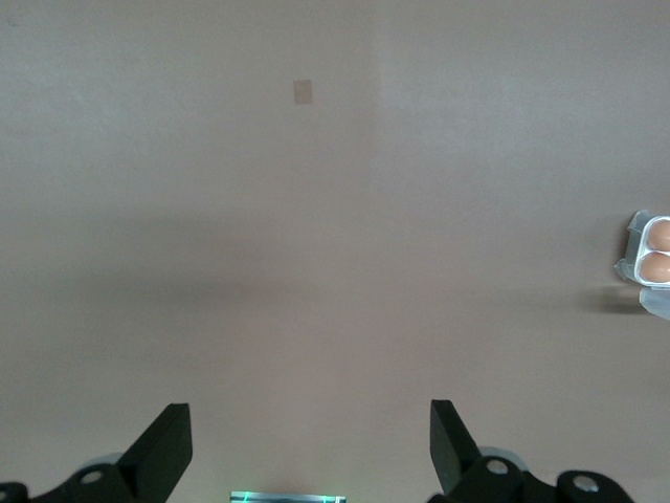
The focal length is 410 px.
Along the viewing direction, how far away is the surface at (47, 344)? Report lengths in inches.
About 24.2 in.
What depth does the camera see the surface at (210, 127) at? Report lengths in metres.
About 0.544 m.
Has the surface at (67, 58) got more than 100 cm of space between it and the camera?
No.
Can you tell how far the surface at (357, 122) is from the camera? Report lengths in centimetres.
About 54.5 cm.
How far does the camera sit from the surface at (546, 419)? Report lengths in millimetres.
About 655 mm.
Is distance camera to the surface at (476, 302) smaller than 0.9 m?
Yes.
